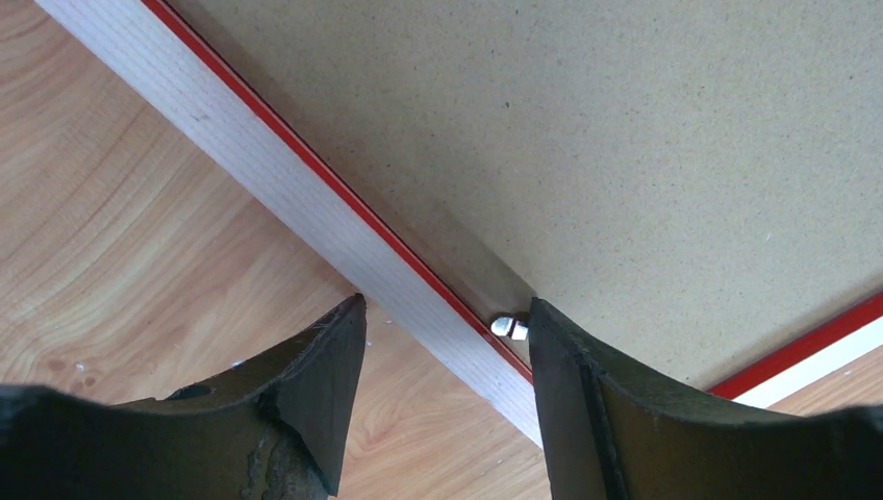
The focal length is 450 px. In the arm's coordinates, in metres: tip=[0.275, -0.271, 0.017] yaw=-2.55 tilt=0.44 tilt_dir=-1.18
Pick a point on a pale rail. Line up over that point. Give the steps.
Pale rail: pixel (241, 135)
Where the gripper would land: (445, 306)
Offset right in the image ≈ -0.050 m
Offset up in the image ≈ 0.059 m
Image right, in the arm's axes = (cos(yaw), sin(yaw)) = (cos(-2.55), sin(-2.55)) = (-0.830, -0.558)
Image up, in the arm's axes = (-sin(yaw), cos(yaw)) = (0.558, -0.830)
Move = offset right · image right + offset up · image up = -0.050 · (-0.830, -0.558) + 0.059 · (0.558, -0.830) = (0.074, -0.021) m
New position = tip + move = (0.275, -0.271) + (0.074, -0.021) = (0.349, -0.292) m
Distance to move = √(0.074² + (-0.021)²) = 0.077 m
Lined up already (within 0.02 m)? 0.077 ≥ 0.02, so no
